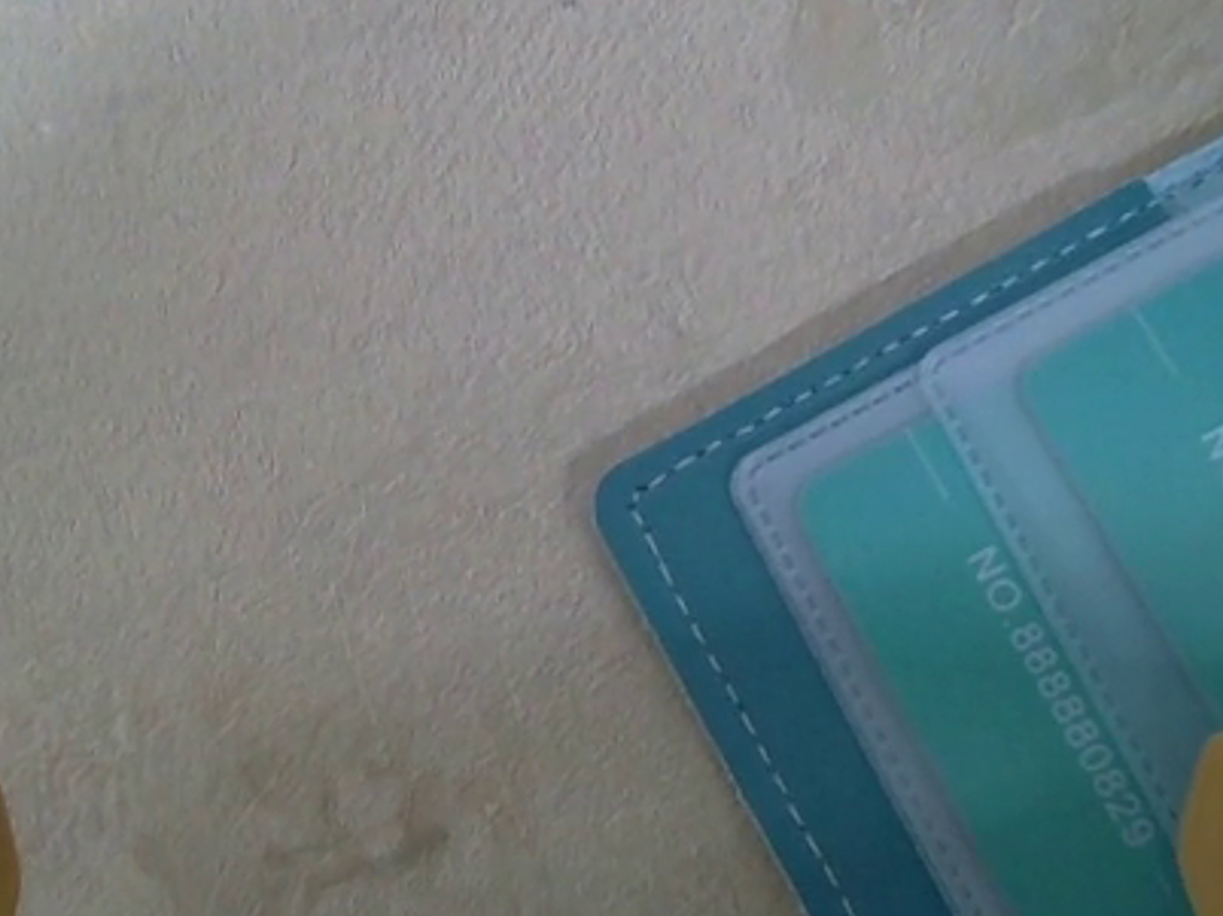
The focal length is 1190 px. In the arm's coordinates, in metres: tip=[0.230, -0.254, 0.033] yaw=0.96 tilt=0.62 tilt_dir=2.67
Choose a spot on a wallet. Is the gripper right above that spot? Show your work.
Wallet: at (1200, 470)
Spot straight below the gripper: (604, 757)
Gap right in the picture: about 0.053 m
Gap up in the picture: about 0.026 m
Picture right, in the arm's axes = (cos(yaw), sin(yaw)) = (cos(0.96), sin(0.96)) = (0.574, 0.819)
Picture up, in the arm's axes = (-sin(yaw), cos(yaw)) = (-0.819, 0.574)
Move = gap right * picture right + gap up * picture up = 0.053 * (0.574, 0.819) + 0.026 * (-0.819, 0.574) = (0.009, 0.058) m
New position = tip + move = (0.230, -0.254) + (0.009, 0.058) = (0.239, -0.196) m
Length of the move = sqrt(0.009^2 + 0.058^2) = 0.059 m
Lined up (within 0.02 m)? 0.059 >= 0.02, so no
